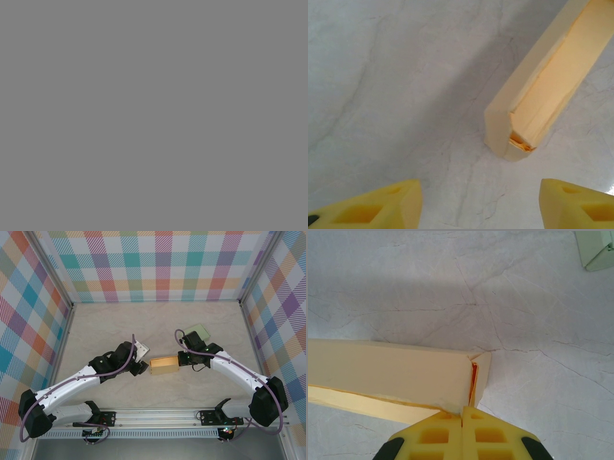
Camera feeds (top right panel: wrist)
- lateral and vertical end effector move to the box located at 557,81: 0.058 m right; 0.015 m up
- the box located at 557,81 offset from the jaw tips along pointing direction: 0.091 m
